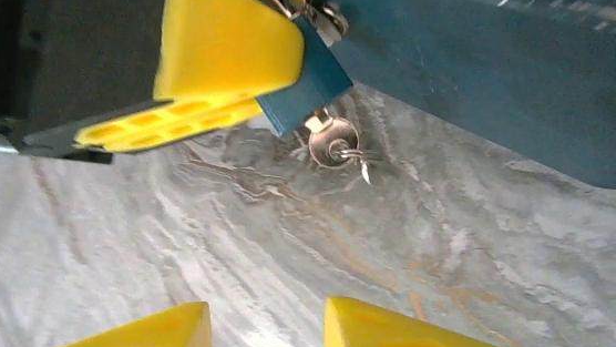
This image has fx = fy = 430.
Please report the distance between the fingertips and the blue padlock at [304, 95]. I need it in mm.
Estimated at 57 mm.
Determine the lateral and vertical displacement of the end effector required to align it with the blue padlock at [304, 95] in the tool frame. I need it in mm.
Move 10 mm right and 37 mm up.
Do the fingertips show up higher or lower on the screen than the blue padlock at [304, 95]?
In the image, the fingertips appear lower than the blue padlock at [304, 95].
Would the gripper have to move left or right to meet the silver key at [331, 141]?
Looks like right.
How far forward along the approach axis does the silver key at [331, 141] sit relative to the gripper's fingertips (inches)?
Approx. 4.4 in.
